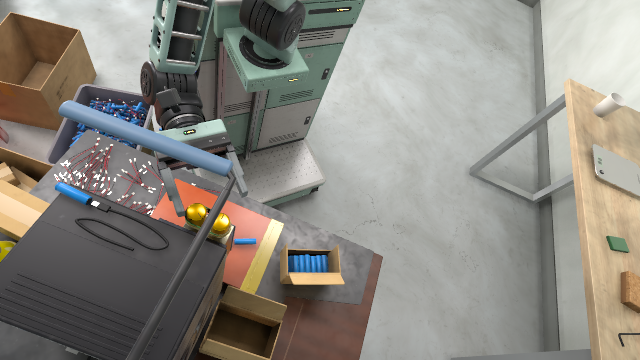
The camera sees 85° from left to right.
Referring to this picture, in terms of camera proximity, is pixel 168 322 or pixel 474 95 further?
pixel 474 95

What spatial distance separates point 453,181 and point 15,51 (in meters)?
2.376

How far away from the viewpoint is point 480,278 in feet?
6.196

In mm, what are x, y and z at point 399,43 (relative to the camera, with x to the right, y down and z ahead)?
(609, -1046, 2678)

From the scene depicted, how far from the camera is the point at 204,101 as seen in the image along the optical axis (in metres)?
1.204

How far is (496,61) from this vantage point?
2923 millimetres

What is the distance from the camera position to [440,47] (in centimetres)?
279.9

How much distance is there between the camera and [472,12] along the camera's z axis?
319.5cm

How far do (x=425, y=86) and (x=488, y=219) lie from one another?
103.6 centimetres

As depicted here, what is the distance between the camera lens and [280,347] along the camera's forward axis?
785mm

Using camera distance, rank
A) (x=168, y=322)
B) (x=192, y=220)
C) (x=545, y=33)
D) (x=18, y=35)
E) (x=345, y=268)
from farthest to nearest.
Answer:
1. (x=545, y=33)
2. (x=18, y=35)
3. (x=345, y=268)
4. (x=192, y=220)
5. (x=168, y=322)

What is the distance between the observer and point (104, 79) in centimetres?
183.8

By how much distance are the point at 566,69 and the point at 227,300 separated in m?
2.986

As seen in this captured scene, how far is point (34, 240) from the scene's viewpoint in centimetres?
47.4

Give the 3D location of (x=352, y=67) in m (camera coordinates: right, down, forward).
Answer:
(0.224, -0.774, 2.405)

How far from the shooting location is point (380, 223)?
188.1 cm

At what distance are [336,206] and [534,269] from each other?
1219mm

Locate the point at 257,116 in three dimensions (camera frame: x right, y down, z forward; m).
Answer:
(-0.244, -0.248, 1.367)

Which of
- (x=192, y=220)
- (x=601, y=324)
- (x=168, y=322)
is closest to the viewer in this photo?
(x=168, y=322)

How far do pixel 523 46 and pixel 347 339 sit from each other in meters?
3.325

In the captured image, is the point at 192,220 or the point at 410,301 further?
the point at 410,301

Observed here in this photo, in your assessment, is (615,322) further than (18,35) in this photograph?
No

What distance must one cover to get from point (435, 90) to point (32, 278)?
8.286 ft
